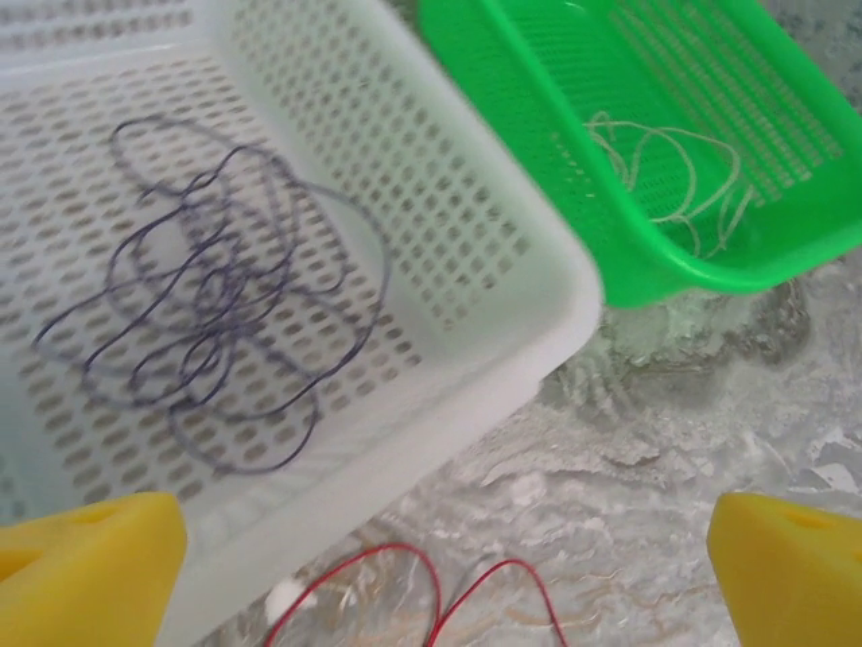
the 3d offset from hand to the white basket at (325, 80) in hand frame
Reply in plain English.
That's 2.7 inches left, 2.7 inches up and 10.2 inches forward.
